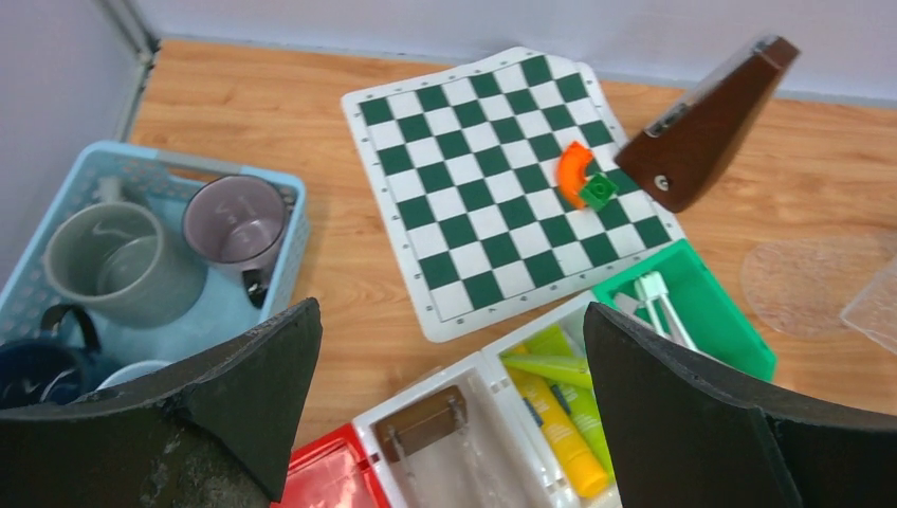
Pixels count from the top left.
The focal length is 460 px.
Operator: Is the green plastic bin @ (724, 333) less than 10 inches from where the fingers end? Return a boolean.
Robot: False
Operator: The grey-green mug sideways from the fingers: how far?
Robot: Left 13 inches
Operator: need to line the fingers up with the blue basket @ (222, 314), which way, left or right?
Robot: Left
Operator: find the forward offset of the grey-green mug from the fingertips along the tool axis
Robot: About 7 inches
